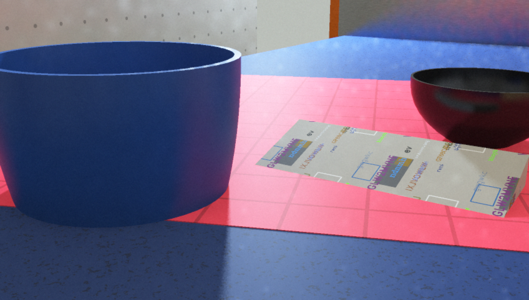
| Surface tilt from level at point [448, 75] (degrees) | 85 degrees |
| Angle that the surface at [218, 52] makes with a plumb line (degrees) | 1 degree |
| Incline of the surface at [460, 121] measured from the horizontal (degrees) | 60 degrees |
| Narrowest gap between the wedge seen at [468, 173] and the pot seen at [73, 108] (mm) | 20 mm |
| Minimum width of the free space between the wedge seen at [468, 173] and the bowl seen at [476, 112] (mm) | 30 mm |
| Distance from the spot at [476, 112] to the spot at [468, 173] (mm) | 56 mm |
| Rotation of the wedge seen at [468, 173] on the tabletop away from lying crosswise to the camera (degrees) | 33 degrees |
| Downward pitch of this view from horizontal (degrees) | 17 degrees |
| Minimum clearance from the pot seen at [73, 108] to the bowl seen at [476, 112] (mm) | 119 mm |
